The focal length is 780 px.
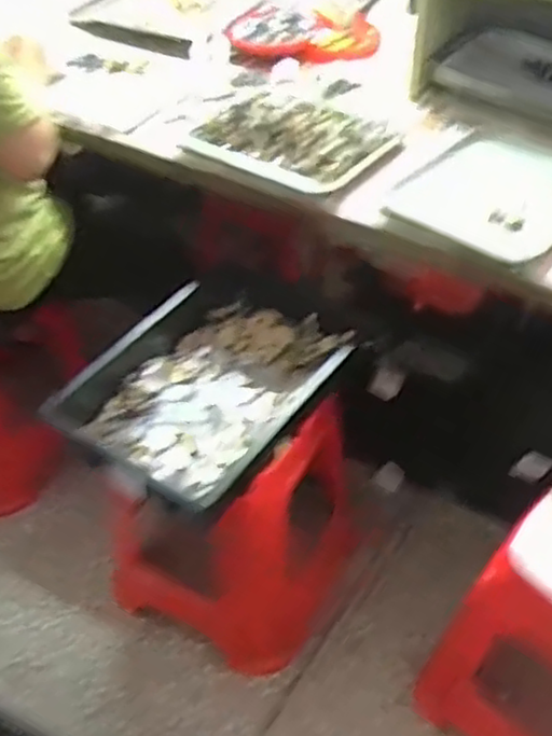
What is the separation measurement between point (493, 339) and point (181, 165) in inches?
25.85

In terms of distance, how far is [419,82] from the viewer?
1406 millimetres

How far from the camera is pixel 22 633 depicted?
4.711 ft

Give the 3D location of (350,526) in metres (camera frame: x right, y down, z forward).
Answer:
(0.141, 0.297, 1.448)

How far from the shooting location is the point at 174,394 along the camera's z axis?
4.061 ft

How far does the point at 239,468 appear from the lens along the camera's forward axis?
1.064 metres

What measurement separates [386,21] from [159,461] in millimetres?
1071

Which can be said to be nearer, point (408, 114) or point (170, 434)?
point (170, 434)

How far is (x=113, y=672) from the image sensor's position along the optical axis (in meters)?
1.411

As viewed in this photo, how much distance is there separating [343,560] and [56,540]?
1.897 ft

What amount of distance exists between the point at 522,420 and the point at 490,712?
2.045 feet

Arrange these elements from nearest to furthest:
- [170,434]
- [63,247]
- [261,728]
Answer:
[170,434], [261,728], [63,247]

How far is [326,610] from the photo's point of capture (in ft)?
4.923

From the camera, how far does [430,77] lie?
4.551ft

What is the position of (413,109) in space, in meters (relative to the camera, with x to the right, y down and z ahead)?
(0.240, -0.450, 1.386)

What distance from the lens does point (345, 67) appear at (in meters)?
1.544

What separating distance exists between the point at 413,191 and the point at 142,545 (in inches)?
32.52

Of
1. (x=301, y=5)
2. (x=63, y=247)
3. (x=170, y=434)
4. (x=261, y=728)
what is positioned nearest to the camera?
(x=170, y=434)

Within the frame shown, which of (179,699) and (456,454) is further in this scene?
(456,454)

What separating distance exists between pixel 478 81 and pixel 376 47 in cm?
31.5

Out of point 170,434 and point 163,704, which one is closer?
point 170,434

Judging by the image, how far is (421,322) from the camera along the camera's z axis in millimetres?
1419

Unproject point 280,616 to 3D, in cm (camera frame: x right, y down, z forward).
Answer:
(0.9, 48.2, 148.8)
